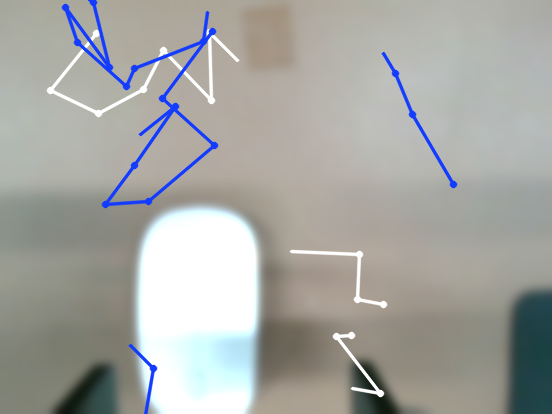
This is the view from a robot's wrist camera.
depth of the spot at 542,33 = 202 mm.
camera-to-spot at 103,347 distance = 208 mm.
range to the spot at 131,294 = 207 mm.
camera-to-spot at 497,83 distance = 204 mm.
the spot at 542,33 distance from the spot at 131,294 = 245 mm.
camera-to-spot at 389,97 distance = 202 mm.
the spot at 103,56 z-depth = 193 mm.
